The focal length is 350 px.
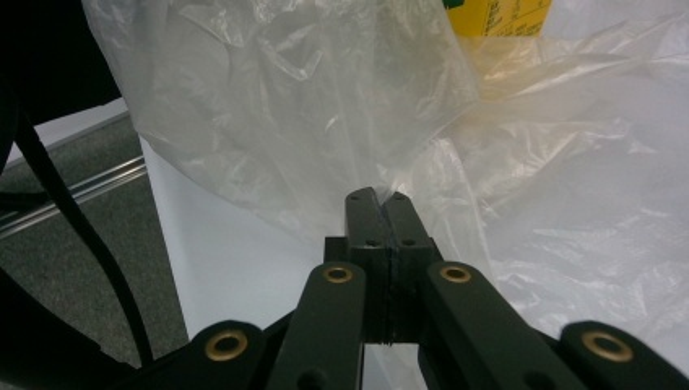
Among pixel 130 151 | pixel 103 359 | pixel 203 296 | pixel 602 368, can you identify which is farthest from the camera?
pixel 130 151

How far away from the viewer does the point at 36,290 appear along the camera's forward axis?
2.723 ft

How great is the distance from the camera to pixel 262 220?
13.6 centimetres

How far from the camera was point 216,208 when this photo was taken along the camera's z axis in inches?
5.71

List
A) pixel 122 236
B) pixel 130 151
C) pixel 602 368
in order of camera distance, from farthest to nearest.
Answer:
pixel 130 151 → pixel 122 236 → pixel 602 368

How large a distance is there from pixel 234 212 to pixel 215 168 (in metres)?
0.026

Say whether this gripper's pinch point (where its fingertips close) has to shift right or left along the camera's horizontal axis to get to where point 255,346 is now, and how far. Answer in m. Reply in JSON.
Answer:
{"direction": "left", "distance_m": 0.023}

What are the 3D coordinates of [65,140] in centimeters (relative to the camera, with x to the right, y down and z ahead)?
(-86.1, -16.8, 108.5)

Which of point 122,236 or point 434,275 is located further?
point 122,236

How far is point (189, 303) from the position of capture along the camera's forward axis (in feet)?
0.417

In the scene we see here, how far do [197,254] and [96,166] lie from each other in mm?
1104

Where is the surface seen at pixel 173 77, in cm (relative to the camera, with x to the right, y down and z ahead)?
(-8.3, -5.7, 17.1)

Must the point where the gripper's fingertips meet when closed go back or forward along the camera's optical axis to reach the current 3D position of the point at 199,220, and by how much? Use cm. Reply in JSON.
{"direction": "forward", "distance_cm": 3.5}

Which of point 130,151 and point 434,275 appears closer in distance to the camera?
point 434,275

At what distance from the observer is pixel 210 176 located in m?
0.152

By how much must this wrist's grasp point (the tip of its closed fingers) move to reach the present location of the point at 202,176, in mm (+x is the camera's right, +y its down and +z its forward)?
(-70, -14, 40)

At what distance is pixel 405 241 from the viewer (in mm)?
81

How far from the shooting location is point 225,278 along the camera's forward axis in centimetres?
13.1

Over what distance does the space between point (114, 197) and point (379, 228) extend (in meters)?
1.081

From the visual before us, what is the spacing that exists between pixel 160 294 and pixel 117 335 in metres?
0.111

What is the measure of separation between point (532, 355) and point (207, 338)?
5.0cm

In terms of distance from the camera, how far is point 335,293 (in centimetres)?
6.5

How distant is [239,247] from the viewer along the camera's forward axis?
0.455 feet

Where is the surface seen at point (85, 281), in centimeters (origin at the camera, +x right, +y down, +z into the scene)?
(-61.0, 20.6, 82.7)

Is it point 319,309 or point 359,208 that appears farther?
point 359,208

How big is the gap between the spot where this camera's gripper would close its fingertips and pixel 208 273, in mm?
68
